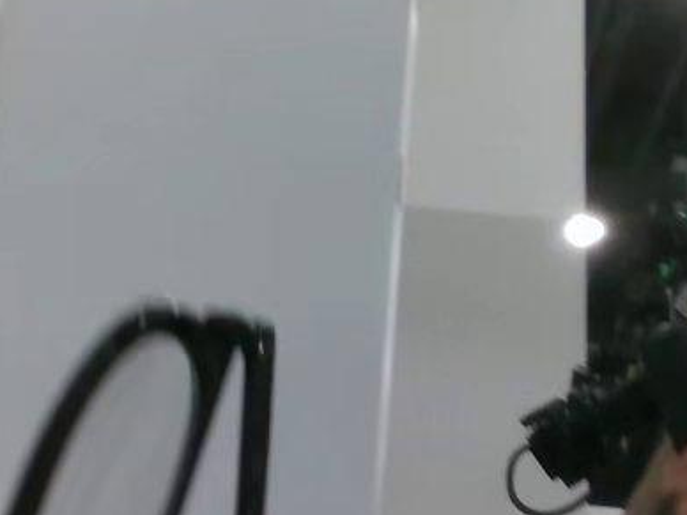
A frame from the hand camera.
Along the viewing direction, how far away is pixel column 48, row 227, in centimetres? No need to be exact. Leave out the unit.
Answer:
86
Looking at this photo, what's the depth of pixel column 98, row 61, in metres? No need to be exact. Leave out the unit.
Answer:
0.94
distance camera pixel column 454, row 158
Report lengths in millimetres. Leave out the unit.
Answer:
2055
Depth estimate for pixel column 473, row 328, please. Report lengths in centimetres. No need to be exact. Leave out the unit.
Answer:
189
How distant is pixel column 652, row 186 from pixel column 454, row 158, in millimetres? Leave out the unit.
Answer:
2517
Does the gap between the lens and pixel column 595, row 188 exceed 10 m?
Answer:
Nope.
